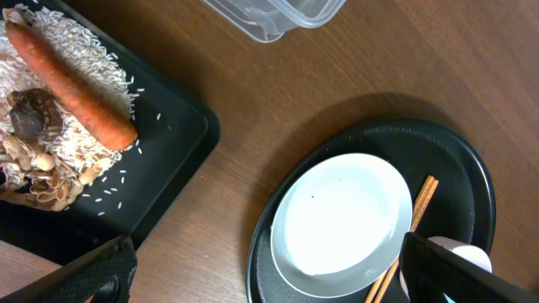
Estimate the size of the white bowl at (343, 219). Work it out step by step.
True size ~ 18.9 cm
Opposite edges: (286, 280), (396, 170)
Size in pixels = sqrt((396 - 286)**2 + (280 - 170)**2) = 156 px
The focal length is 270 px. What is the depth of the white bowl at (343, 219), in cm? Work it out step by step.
Depth = focal length * true size / size in pixels = 270 * 18.9 / 156 = 32.7 cm
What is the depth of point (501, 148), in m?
0.39
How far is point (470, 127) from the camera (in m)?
0.37
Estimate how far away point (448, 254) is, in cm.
7.5
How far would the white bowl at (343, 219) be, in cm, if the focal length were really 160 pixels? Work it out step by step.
Depth = focal length * true size / size in pixels = 160 * 18.9 / 156 = 19.4 cm
